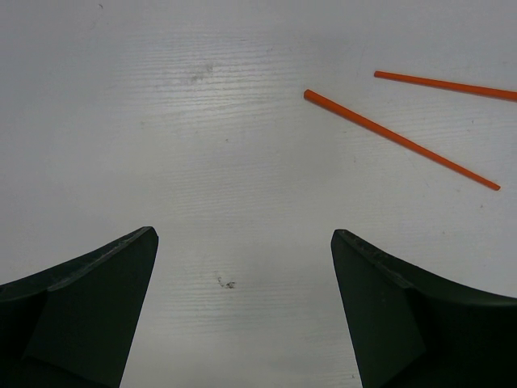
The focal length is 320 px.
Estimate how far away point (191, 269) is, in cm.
28.5
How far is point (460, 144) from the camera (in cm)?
26.8
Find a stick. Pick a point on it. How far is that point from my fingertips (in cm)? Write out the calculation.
Where the fingertips would meet: at (243, 235), depth ~ 14.9 cm
Stick: at (309, 94), depth ~ 26.7 cm
Ahead = object depth - fingertip depth = 26.7 - 14.9 = 11.8 cm
Right of the fingertips ~ 5.2 cm
Down from the fingertips ~ -10.5 cm
Distance = sqrt(ahead**2 + right**2 + down**2) = sqrt(11.8**2 + 5.2**2 + (-10.5)**2) = 16.6 cm
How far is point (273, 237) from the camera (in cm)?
28.0
